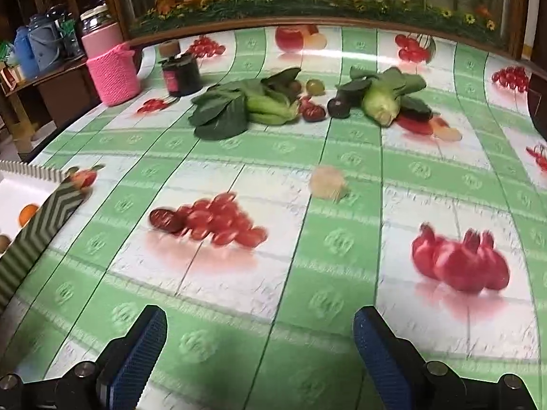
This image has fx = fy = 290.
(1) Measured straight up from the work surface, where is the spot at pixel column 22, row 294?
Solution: Its height is 0.0 cm.
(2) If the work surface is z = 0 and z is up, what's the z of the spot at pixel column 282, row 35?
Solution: It's 5.7 cm up.
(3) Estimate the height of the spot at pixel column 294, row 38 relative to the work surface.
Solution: Its height is 5.2 cm.
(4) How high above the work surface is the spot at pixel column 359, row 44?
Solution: Its height is 5.0 cm.
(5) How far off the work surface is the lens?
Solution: It's 16.3 cm up.
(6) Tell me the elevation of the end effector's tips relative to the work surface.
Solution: The drop is 4.2 cm.
